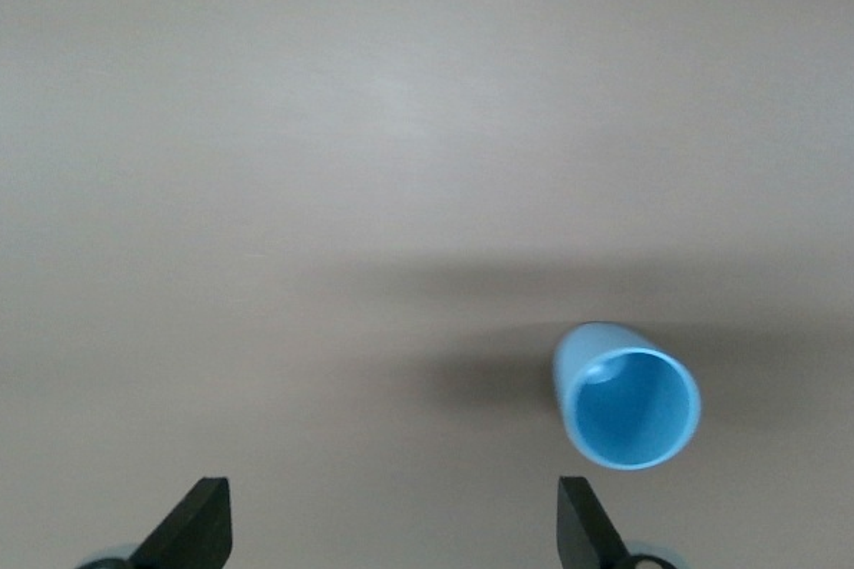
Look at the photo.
Where does the blue cup at (x=628, y=394) sit, left or right, with respect to the gripper? Tell me briefly. With the gripper as reference, the blue cup at (x=628, y=394) sits to the right.
What's the depth to the blue cup at (x=628, y=394) in mm? Tell me briefly. The camera sees the blue cup at (x=628, y=394) at a depth of 400 millimetres.
